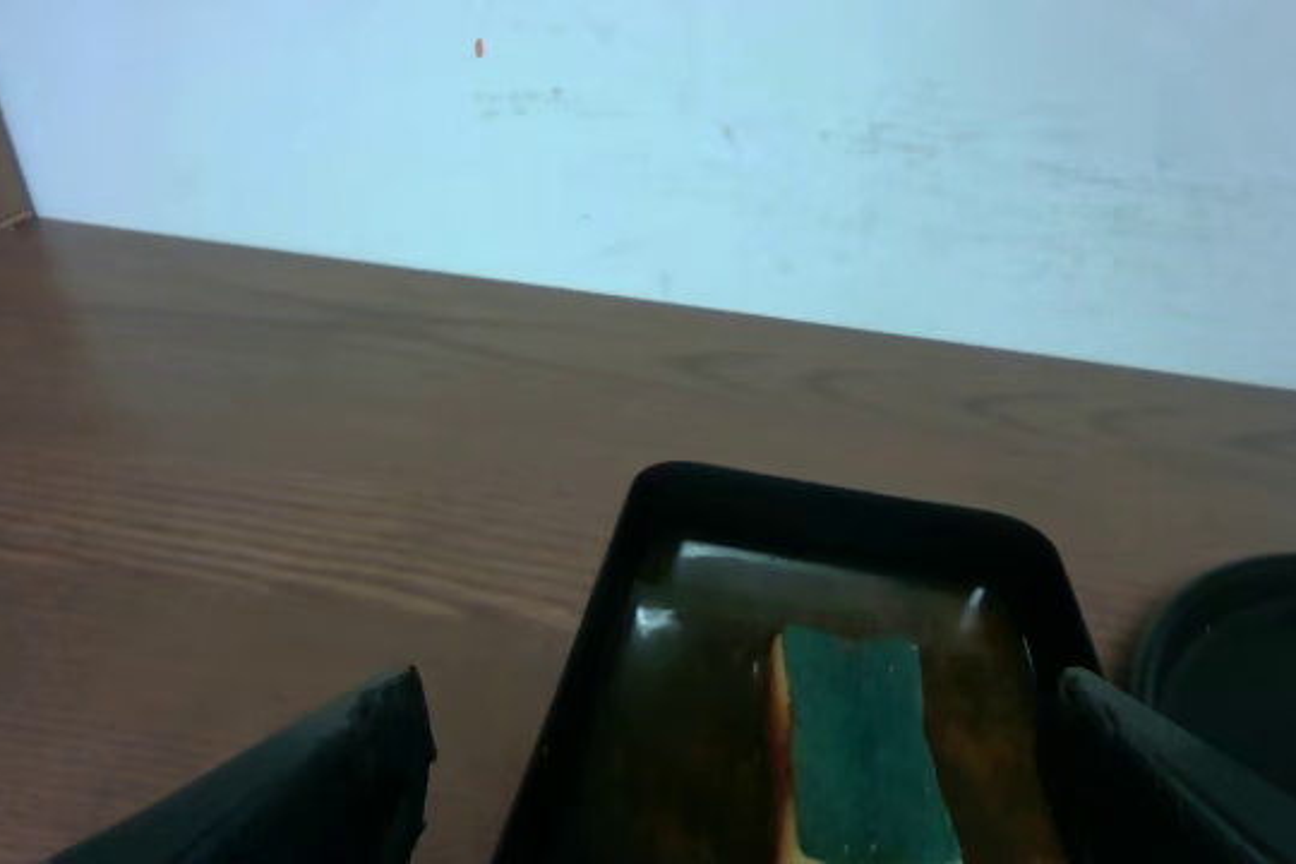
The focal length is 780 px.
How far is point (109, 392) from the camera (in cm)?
41.4
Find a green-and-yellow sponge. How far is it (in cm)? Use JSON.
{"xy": [862, 733], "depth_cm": 25.6}
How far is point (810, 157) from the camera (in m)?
0.534
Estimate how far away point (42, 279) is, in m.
0.512
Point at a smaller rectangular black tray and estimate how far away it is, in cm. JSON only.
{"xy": [682, 517], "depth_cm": 36.4}
